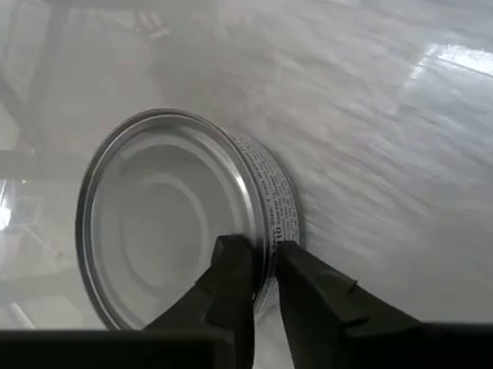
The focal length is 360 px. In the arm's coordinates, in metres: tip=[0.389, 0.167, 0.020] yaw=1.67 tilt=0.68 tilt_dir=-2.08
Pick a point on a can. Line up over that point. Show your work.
Can: pixel (186, 185)
Where the gripper would land: (291, 243)
Offset right in the picture: about -0.022 m
Offset up in the picture: about 0.019 m
Picture right, in the arm's axes = (cos(yaw), sin(yaw)) = (cos(1.67), sin(1.67)) = (-0.099, 0.995)
Picture up, in the arm's axes = (-sin(yaw), cos(yaw)) = (-0.995, -0.099)
Move = offset right * picture right + offset up * picture up = -0.022 * (-0.099, 0.995) + 0.019 * (-0.995, -0.099) = (-0.017, -0.024) m
New position = tip + move = (0.389, 0.167) + (-0.017, -0.024) = (0.372, 0.143) m
Distance to move = sqrt((-0.017)^2 + (-0.024)^2) = 0.029 m
Lined up to begin with (within 0.02 m)? 0.029 >= 0.02, so no
